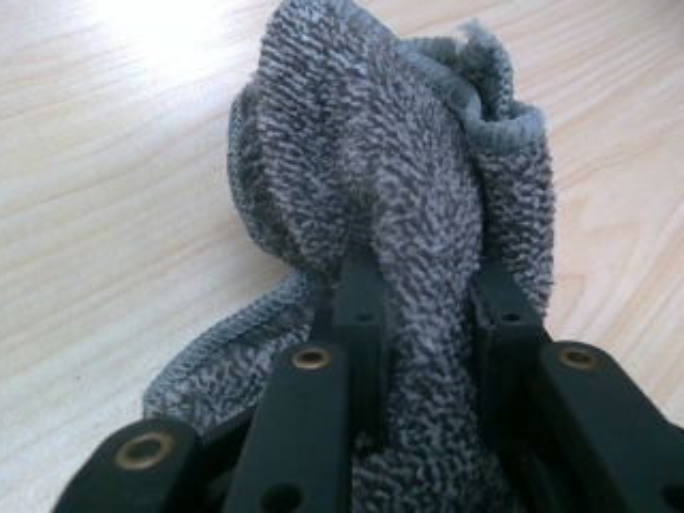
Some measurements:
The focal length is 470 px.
Query: Can you tell how far point (154, 229) is from the camera? A rough figure will do.
Result: 15 cm
Query: Tell me which of point (178, 311) and point (415, 242) is more distant from the lens.
Result: point (178, 311)
Query: How far is point (154, 229) to point (176, 383)? A rough figure will do.
Result: 7 cm
Query: So which is further, point (3, 308) or point (531, 278)?
Result: point (3, 308)
Query: Checking: how far is point (3, 308) from point (415, 242)? A rough figure will do.
Result: 12 cm
